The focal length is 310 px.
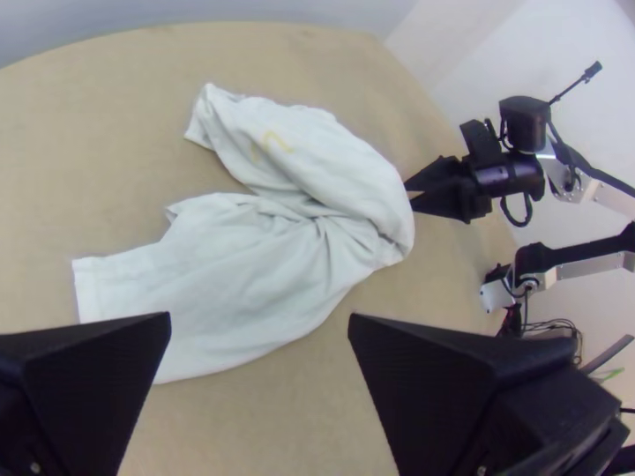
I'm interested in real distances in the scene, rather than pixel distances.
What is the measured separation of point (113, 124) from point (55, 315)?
0.219m

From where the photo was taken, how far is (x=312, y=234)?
0.314 metres

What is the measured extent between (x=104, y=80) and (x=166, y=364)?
353mm

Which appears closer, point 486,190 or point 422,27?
point 486,190

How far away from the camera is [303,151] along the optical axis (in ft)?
0.992

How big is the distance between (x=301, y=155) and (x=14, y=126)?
344 mm

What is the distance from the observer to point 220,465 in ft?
0.698

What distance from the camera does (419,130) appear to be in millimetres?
600

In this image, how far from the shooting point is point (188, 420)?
0.709 feet

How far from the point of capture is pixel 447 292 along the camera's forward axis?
456 millimetres

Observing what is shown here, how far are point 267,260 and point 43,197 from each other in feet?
0.790

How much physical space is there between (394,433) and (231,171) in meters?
0.299

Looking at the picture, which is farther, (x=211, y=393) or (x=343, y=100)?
(x=343, y=100)

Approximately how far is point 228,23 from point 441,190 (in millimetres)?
461

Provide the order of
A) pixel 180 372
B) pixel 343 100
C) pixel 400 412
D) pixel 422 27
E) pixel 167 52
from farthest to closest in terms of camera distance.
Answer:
1. pixel 422 27
2. pixel 343 100
3. pixel 167 52
4. pixel 180 372
5. pixel 400 412

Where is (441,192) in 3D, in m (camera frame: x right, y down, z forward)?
(0.153, -0.054, 0.347)

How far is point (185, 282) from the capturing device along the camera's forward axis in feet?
0.851

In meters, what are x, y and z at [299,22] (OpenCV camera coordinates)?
(-0.019, -0.600, 0.696)

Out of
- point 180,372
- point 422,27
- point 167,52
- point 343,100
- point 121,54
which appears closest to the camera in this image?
point 180,372

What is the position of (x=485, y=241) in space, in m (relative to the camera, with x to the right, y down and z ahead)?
(0.368, 0.005, 0.590)

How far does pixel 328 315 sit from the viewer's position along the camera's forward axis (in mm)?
328

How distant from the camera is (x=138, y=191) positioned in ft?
0.867

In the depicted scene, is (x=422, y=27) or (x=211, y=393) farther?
(x=422, y=27)
